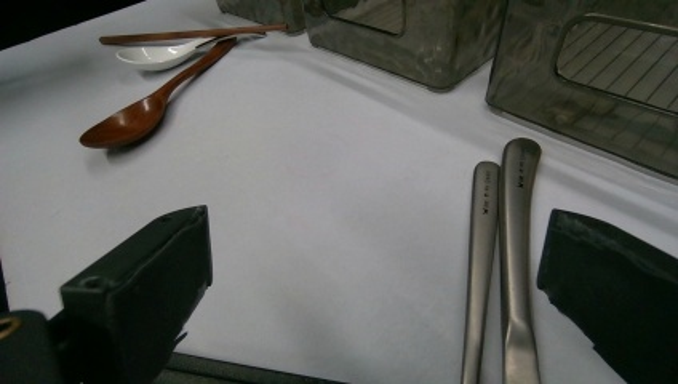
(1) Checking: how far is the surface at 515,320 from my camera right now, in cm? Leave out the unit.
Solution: 12.5
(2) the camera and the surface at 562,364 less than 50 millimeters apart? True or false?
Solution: false
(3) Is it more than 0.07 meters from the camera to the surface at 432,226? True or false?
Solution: true
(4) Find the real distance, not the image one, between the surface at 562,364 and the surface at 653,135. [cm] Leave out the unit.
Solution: 11.4
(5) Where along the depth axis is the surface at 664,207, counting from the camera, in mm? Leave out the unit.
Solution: 150
